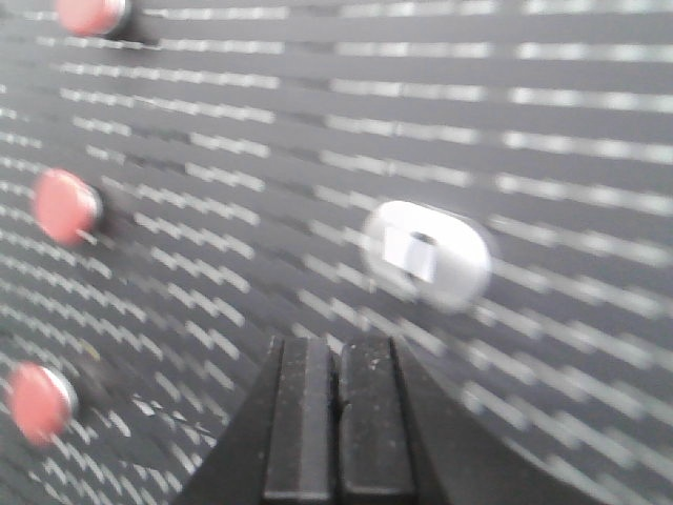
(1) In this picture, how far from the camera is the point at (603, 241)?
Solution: approximately 18.3 centimetres
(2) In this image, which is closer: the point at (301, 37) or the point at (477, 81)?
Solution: the point at (477, 81)
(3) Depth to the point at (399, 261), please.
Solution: approximately 21.8 centimetres
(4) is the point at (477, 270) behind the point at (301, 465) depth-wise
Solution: yes
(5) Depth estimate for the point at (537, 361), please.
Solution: approximately 19.3 centimetres
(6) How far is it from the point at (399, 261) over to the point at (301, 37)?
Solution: approximately 11.5 centimetres
